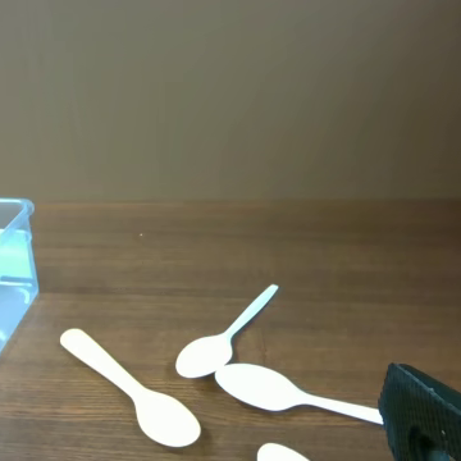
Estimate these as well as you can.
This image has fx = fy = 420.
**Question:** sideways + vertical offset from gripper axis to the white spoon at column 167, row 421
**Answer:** 0.4 in left, then 6.7 in down.

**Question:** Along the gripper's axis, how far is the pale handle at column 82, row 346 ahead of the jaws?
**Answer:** Around 8.4 in.

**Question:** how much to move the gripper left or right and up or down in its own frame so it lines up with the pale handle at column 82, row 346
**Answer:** 3.4 in left, then 6.8 in down.

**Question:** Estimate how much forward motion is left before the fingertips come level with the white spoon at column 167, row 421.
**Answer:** Around 5.3 in.

